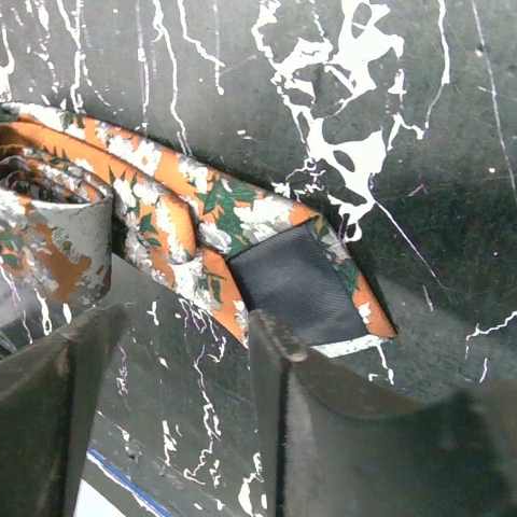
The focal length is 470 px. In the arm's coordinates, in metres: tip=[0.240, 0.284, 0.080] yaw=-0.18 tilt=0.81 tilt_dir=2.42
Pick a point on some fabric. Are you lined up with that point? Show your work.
Fabric: pixel (54, 164)
Spot straight below the gripper: (269, 259)
Error right in the image: about -0.132 m
Error up in the image: about 0.016 m
Image right, in the arm's axes = (cos(yaw), sin(yaw)) = (cos(-0.18), sin(-0.18)) = (0.984, -0.179)
Image up, in the arm's axes = (-sin(yaw), cos(yaw)) = (0.179, 0.984)
Move = error right * image right + error up * image up = -0.132 * (0.984, -0.179) + 0.016 * (0.179, 0.984) = (-0.127, 0.039) m
New position = tip + move = (0.240, 0.284) + (-0.127, 0.039) = (0.113, 0.323) m
Distance to move = sqrt((-0.127)^2 + 0.039^2) = 0.133 m
Lined up (within 0.02 m)? 0.133 >= 0.02, so no
